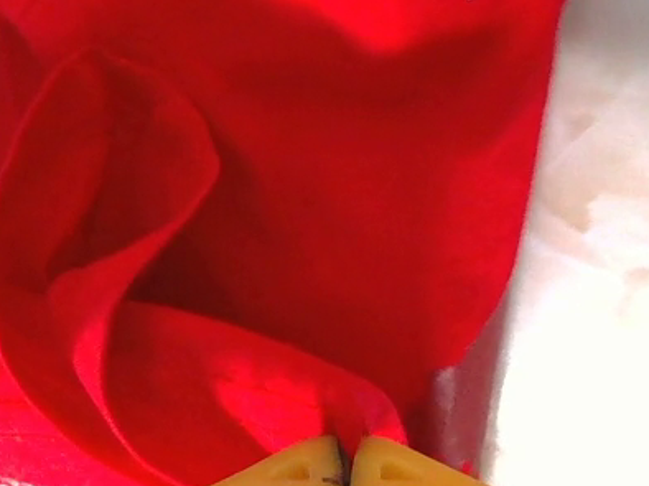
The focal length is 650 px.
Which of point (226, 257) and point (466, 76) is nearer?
point (466, 76)

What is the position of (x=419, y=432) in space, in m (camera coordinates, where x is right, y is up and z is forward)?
(0.023, -0.046, 0.158)

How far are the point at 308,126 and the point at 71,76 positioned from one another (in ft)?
0.200

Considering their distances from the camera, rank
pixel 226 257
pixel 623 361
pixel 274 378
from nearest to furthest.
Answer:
1. pixel 274 378
2. pixel 623 361
3. pixel 226 257

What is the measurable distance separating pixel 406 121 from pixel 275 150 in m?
0.033

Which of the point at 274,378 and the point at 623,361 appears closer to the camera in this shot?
the point at 274,378

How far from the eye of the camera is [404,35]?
0.128 m

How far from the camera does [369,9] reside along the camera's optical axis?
12.8 cm

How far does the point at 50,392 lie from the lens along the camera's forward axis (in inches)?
5.17

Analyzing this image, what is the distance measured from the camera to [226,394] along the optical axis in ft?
0.407

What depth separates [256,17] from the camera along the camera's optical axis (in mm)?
144

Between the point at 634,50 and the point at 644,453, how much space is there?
91 mm

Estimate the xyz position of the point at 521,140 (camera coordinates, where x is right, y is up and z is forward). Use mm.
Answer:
(40, 21, 130)

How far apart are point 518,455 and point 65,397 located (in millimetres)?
109

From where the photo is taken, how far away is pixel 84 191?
0.538 feet

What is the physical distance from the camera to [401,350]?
0.155 meters

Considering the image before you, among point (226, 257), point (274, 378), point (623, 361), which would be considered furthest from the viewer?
point (226, 257)

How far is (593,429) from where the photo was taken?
152 mm

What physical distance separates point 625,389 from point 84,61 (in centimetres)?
15.1

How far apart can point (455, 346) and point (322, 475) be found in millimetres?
78

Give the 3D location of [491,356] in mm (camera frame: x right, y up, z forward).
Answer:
(40, -27, 155)

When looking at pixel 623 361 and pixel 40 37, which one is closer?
pixel 623 361

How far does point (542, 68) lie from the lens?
0.123 m
